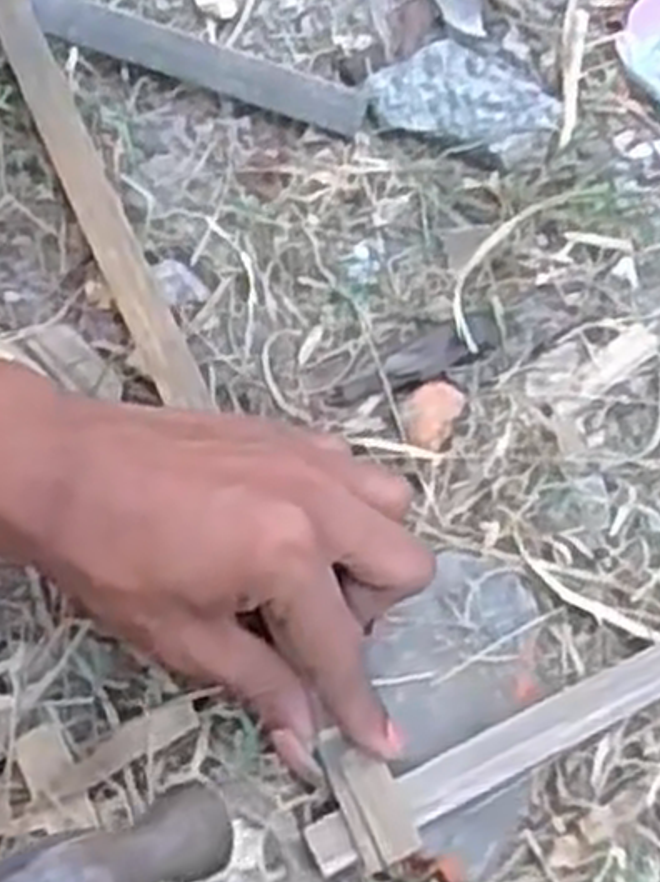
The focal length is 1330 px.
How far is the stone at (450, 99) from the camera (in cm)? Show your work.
Edge pixels: (367, 79), (558, 124)
Actual size: about 8.0 cm
Size in pixels = sqrt((558 - 367)^2 + (124 - 79)^2) = 196 px
Depth = focal length * actual size / size in pixels = 1330 * 8.0 / 196 = 54.3 cm
